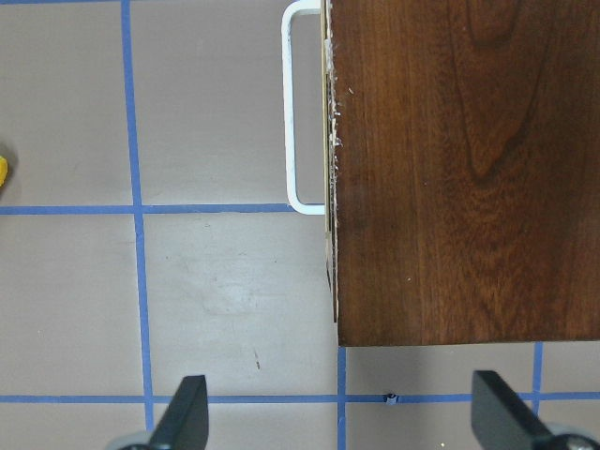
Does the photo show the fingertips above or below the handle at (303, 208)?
below
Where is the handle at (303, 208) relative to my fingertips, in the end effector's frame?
1.3 cm left, then 5.0 cm up, then 20.0 cm forward
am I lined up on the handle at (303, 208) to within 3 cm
no
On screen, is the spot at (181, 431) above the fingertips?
no
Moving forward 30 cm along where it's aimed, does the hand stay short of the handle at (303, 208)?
no
